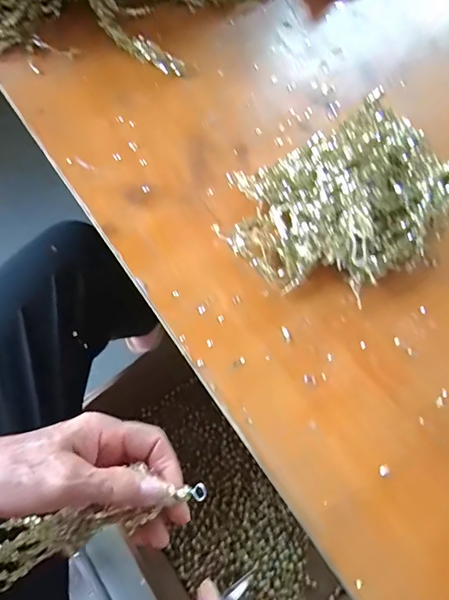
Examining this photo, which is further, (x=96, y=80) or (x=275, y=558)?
(x=275, y=558)

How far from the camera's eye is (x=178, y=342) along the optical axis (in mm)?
349

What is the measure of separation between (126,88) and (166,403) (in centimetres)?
61.7

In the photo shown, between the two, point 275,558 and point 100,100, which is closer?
point 100,100

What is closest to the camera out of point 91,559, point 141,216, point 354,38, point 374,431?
point 374,431

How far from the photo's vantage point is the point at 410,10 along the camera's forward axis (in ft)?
1.737

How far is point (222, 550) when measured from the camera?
0.801 meters

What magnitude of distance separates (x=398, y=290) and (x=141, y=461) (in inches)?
9.67

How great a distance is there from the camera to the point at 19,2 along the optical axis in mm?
428

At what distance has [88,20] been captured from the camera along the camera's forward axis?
45.5 cm

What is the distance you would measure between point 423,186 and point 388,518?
25.6 centimetres

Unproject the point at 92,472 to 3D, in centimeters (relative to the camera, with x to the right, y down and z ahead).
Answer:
(-7.7, 9.9, 26.0)

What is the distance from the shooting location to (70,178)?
395mm

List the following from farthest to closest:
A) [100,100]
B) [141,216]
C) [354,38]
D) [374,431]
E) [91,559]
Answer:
[91,559], [354,38], [100,100], [141,216], [374,431]

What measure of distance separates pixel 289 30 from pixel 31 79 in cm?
28.7

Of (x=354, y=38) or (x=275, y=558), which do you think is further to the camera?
(x=275, y=558)

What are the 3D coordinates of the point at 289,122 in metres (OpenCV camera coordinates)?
(0.063, -0.176, 0.447)

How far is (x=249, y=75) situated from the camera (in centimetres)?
47.1

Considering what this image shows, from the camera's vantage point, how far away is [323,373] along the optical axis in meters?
0.351

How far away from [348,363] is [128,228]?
21.0 cm

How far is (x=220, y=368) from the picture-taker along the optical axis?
345mm

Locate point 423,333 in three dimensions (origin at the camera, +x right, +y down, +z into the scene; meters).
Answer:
(0.159, 0.027, 0.376)

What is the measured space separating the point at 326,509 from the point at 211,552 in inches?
22.66
